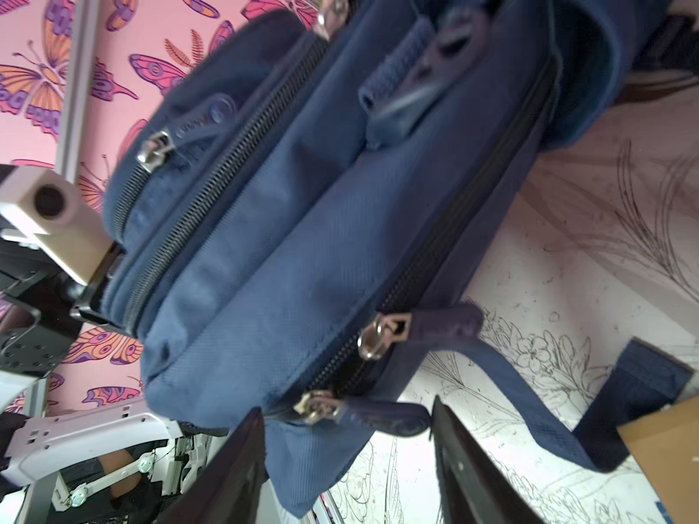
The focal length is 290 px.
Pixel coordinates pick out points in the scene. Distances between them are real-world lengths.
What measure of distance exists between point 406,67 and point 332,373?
0.353 feet

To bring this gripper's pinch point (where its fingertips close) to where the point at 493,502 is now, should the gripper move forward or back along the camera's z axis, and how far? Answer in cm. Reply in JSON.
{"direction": "back", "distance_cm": 3.5}

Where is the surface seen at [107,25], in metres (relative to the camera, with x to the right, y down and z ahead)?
(-0.446, -0.408, 0.530)

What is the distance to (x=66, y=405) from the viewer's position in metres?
0.662

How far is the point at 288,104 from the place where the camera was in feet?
0.388

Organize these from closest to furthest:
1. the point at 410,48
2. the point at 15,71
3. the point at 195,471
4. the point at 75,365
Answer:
the point at 410,48 < the point at 15,71 < the point at 75,365 < the point at 195,471

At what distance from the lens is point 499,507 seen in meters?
0.060

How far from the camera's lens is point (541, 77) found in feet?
0.380

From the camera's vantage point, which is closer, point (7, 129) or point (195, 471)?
point (7, 129)

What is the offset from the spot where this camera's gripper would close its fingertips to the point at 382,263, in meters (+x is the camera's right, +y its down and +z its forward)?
(0.014, -0.048, 0.011)

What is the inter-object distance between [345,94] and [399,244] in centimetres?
5.9

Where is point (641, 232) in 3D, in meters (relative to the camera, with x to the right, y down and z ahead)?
(0.159, -0.015, 0.162)

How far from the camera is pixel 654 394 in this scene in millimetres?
148

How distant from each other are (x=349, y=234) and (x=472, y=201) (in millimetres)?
51

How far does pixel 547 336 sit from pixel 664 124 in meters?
0.126

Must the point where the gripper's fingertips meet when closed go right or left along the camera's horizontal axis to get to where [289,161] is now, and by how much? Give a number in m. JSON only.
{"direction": "left", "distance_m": 0.022}

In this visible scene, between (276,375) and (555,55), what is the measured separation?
0.159 m

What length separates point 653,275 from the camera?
0.512 ft

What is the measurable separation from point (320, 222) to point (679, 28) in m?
0.219

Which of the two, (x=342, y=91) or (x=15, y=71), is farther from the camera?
(x=15, y=71)

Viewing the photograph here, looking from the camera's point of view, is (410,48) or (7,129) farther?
(7,129)

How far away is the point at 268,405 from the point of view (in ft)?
0.373

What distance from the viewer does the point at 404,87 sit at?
4.09 inches

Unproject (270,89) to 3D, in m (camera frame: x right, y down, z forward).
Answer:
(-0.033, -0.066, 0.119)

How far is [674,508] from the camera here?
12.5cm

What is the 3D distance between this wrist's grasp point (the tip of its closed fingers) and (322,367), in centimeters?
2.0

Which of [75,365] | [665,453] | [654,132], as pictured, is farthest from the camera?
[75,365]
